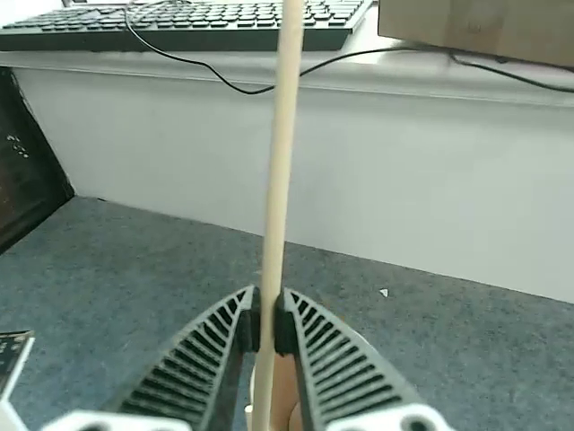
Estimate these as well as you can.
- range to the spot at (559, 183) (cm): 36.5
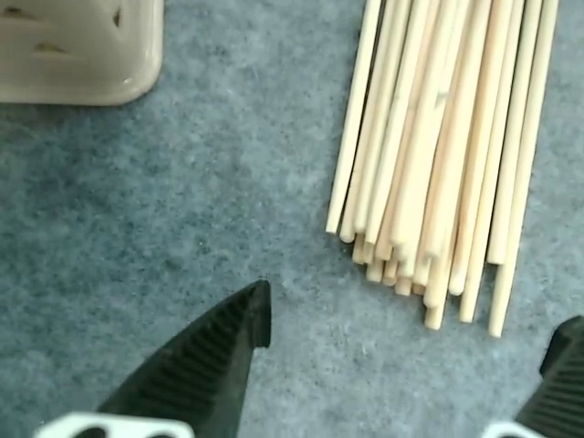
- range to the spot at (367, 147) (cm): 14.8
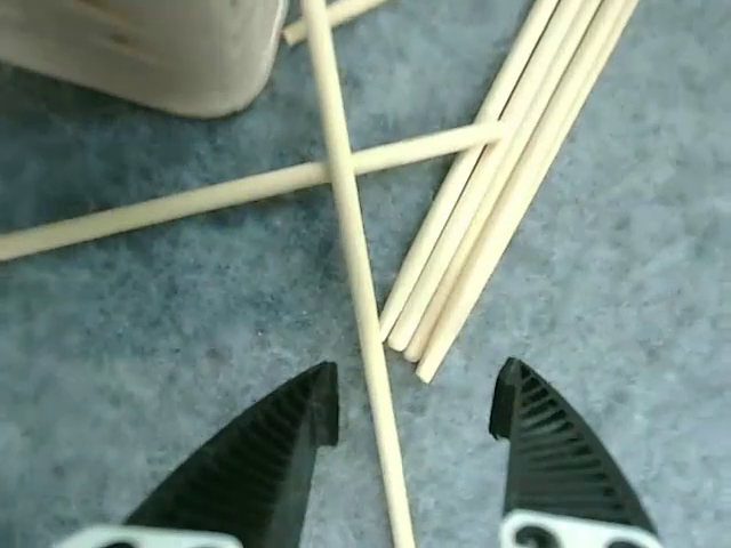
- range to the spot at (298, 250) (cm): 13.8
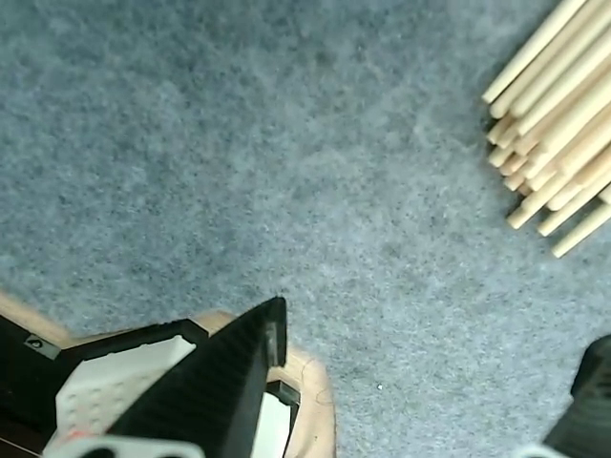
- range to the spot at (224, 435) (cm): 8.0
